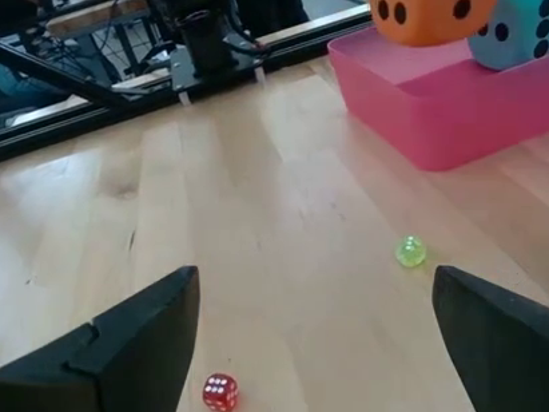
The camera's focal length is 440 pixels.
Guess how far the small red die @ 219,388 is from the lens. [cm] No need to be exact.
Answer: About 22 centimeters.
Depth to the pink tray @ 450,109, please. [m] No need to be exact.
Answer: I'd estimate 0.31 meters.
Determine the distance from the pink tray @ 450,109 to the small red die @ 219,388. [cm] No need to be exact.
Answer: Roughly 24 centimeters in a straight line.
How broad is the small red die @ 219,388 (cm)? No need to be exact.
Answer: Roughly 2 centimeters.
